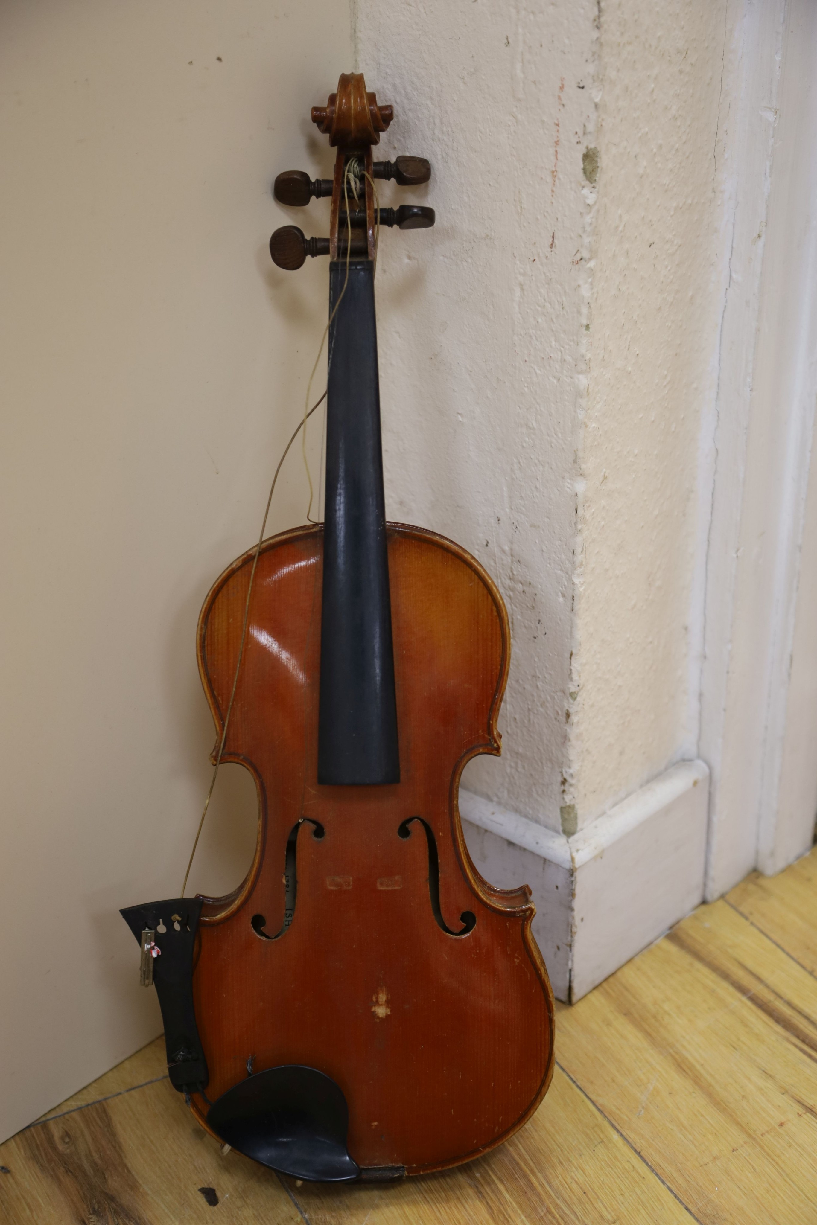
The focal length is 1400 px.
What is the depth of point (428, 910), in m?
0.757
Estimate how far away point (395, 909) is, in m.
0.757
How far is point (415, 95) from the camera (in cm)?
81.1
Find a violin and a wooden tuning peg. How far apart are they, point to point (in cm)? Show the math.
Violin: at (354, 794), depth ≈ 75.6 cm
Wooden tuning peg: at (303, 246), depth ≈ 75.1 cm
Offset in the image plane ≈ 29.6 cm
Depth offset = 75.6 − 75.1 = 0.5 cm
Distance = √(offset in the image plane² + depth offset²) = √(29.6² + 0.5²) = 29.6 cm
